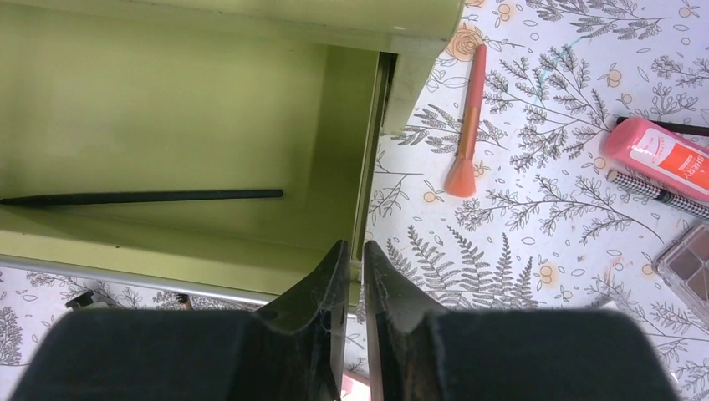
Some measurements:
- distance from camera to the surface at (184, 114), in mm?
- 202 millimeters.
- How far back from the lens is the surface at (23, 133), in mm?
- 204 millimeters.
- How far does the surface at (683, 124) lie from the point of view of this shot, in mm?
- 251 millimeters.
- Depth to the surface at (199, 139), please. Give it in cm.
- 20 centimeters.
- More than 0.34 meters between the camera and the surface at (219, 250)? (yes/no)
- No.
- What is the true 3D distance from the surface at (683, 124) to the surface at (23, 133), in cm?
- 42 centimeters.
